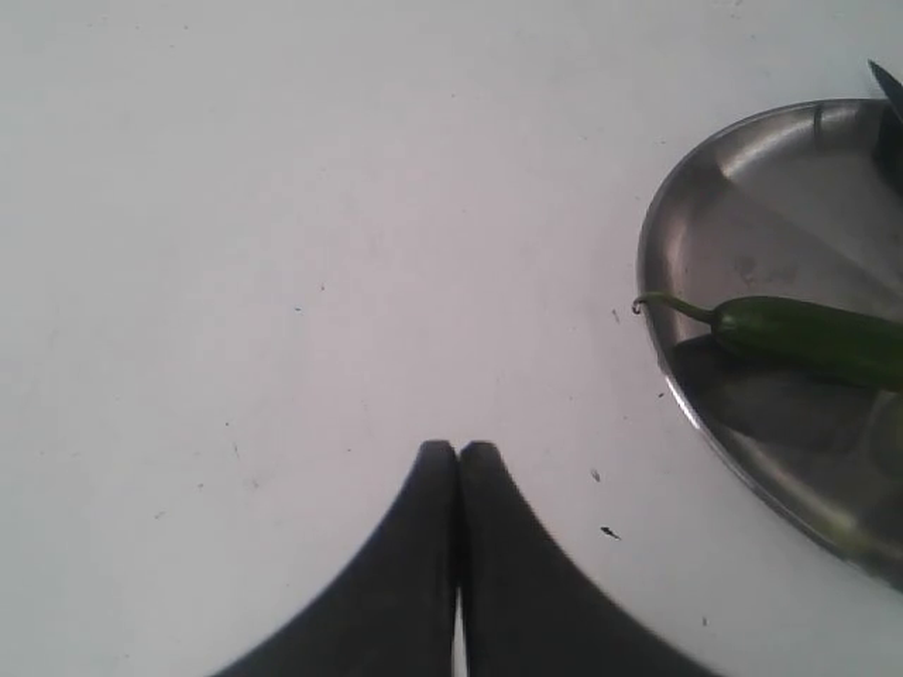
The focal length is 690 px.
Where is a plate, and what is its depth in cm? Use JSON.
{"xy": [706, 184], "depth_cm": 33.9}
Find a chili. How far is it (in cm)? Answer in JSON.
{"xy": [804, 336], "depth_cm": 27.7}
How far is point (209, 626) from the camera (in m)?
0.243
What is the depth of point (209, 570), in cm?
25.4
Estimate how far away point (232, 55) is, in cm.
43.4
